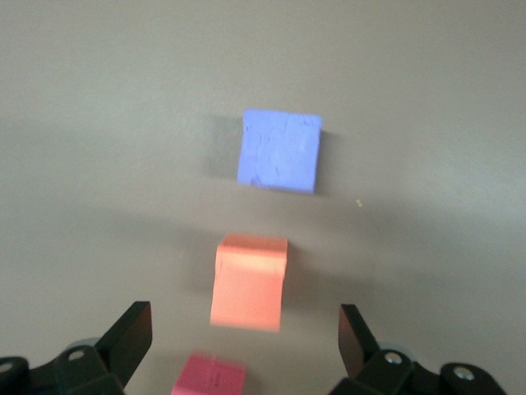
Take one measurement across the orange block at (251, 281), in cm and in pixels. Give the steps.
Real span ≈ 5.5 cm
Opposite edges: (215, 278), (282, 285)
Span in pixels = sqrt((282 - 215)^2 + (285 - 278)^2) = 67 px
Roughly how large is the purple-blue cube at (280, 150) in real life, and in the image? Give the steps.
Real span ≈ 6.0 cm
Opposite edges: (241, 146), (317, 154)
Span in pixels = sqrt((317 - 241)^2 + (154 - 146)^2) = 76 px
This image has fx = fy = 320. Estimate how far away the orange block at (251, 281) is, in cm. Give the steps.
Distance from the camera = focal length * real span / span in pixels = 320 * 5.5 / 67 = 26.3 cm
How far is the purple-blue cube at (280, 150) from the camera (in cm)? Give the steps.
Distance from the camera = focal length * real span / span in pixels = 320 * 6.0 / 76 = 25.3 cm
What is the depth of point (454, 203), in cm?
30.3
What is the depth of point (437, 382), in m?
0.099
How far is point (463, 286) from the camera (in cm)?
31.0
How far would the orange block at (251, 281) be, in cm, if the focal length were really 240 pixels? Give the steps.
Distance from the camera = focal length * real span / span in pixels = 240 * 5.5 / 67 = 19.7 cm
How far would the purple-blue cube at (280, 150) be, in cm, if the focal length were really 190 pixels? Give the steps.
Distance from the camera = focal length * real span / span in pixels = 190 * 6.0 / 76 = 15.0 cm
